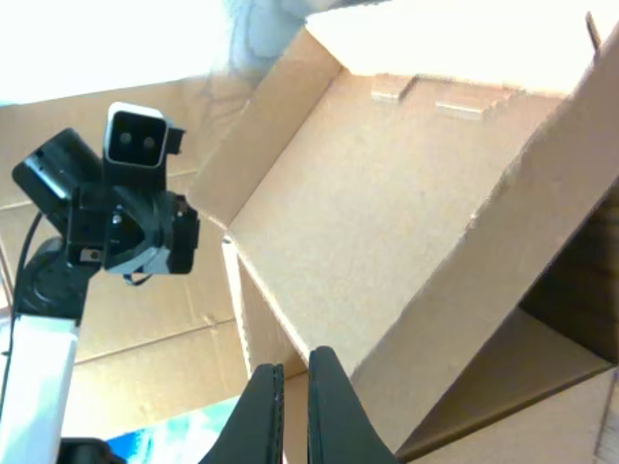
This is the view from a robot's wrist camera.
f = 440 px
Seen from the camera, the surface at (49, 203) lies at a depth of 38.0 cm.
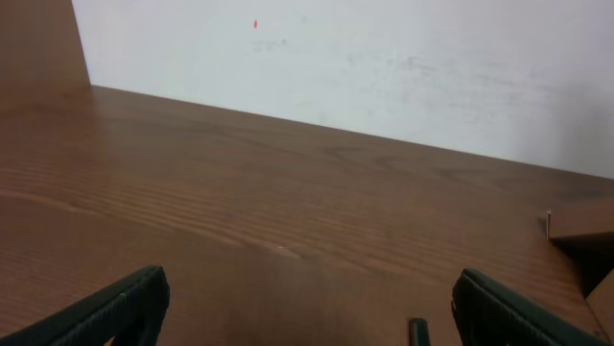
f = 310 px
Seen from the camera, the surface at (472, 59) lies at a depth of 53.5 cm.
